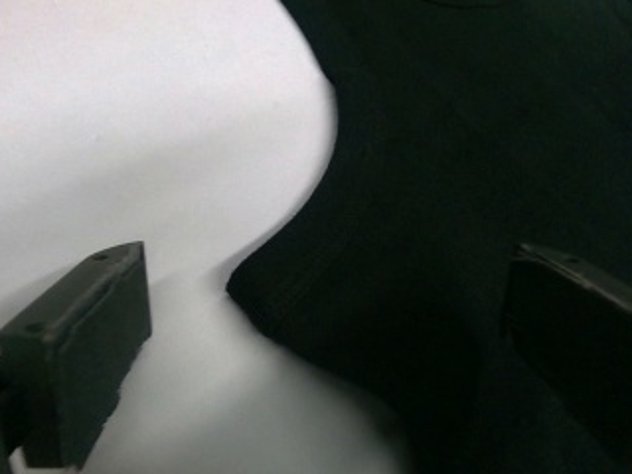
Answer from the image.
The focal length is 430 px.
> Okay, how far behind the surface at column 508, row 322 does the surface at column 484, row 184 sit?
approximately 56 millimeters
> What's the as-the-crow-flies distance from the surface at column 484, row 184 to the surface at column 401, row 137?
approximately 34 millimeters
> Is the distance from the camera to the surface at column 473, row 433 greater than the distance to the surface at column 401, row 137? Answer yes or no.
no
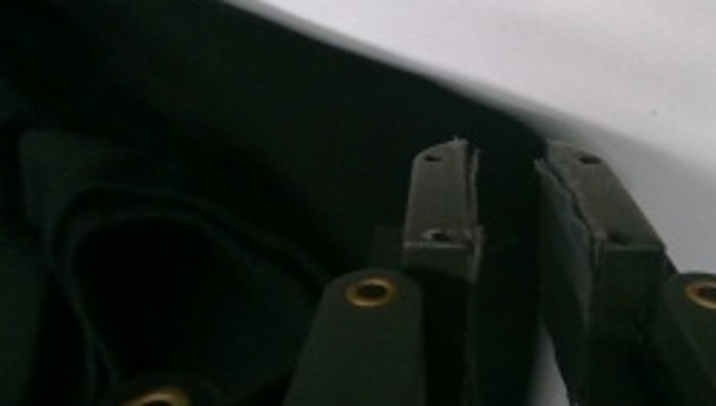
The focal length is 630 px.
> Okay, how far behind the surface at column 605, row 280 does the surface at column 527, row 110 sit?
approximately 103 millimeters
> What's the as-the-crow-flies distance from the surface at column 527, row 110 to the surface at column 636, row 151?
approximately 33 millimeters
> Is the distance from the camera to the surface at column 530, row 105 greater than the distance to the surface at column 542, row 404? Answer yes or no.
yes
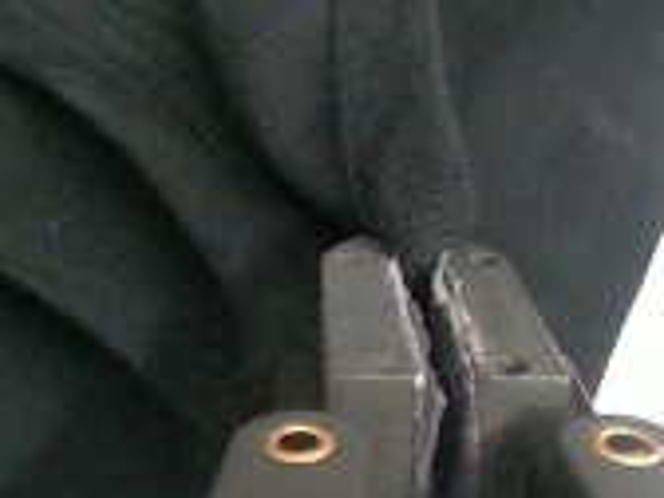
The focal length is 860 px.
> What's the as-the-crow-flies distance from the surface at column 535, row 357 to the surface at column 610, row 456?
approximately 15 millimeters
> Is the distance from the camera to the surface at column 535, row 357 greater than the distance to the surface at column 266, row 140? Answer yes or no.
no
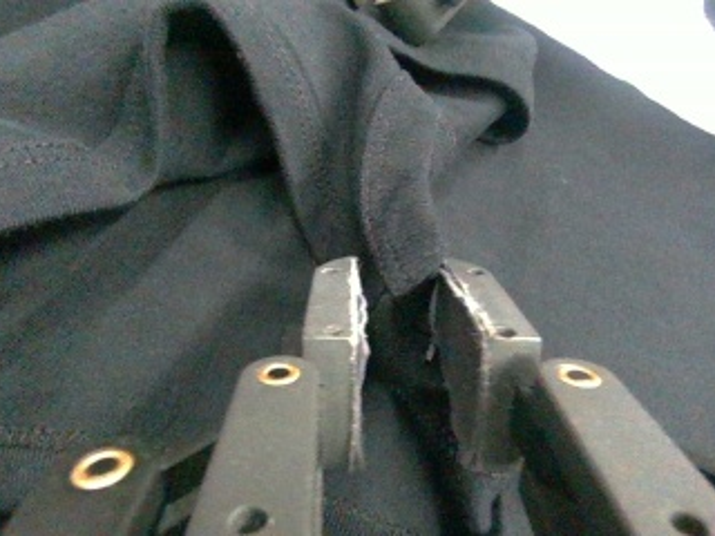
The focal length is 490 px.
> What's the as-the-crow-flies distance from the surface at column 168, row 362 to the surface at column 532, row 175?
approximately 161 millimeters
> Is the distance from the camera to the surface at column 168, row 362 greater than the distance to the surface at column 646, row 269? Answer yes or no.
no
